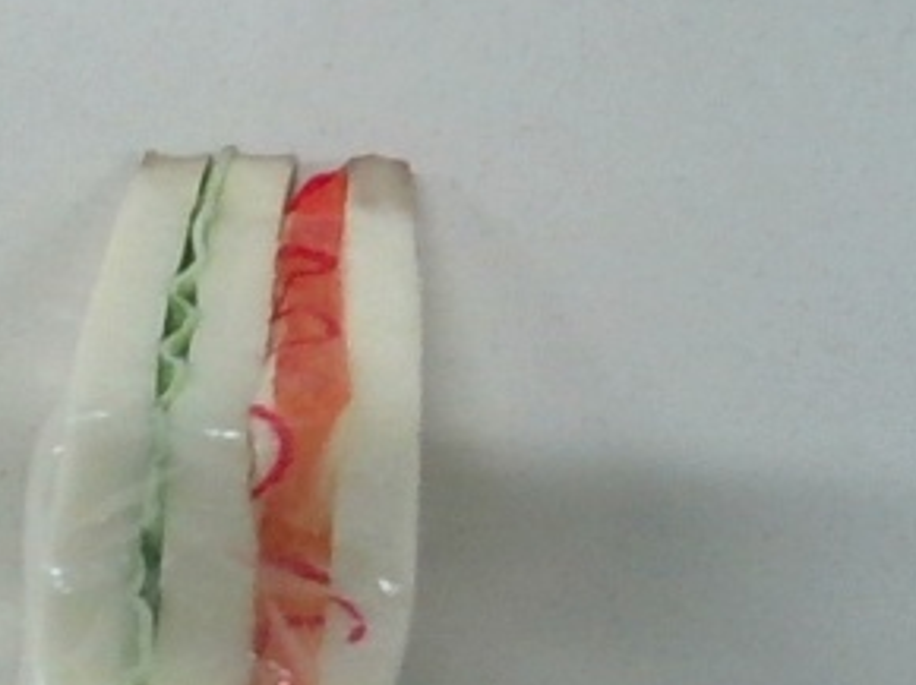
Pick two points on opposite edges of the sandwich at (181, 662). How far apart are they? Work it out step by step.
True size ~ 4.6 cm
Endpoints: (19, 657), (398, 671)
Size in pixels = sqrt((398 - 19)**2 + (671 - 657)**2) = 379 px
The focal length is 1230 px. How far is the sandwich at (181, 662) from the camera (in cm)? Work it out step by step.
Depth = focal length * true size / size in pixels = 1230 * 4.6 / 379 = 14.9 cm
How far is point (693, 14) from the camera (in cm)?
20.6
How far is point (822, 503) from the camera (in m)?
0.222
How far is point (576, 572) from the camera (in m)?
0.221
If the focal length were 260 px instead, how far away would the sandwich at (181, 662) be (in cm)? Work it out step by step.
Depth = focal length * true size / size in pixels = 260 * 4.6 / 379 = 3.2 cm
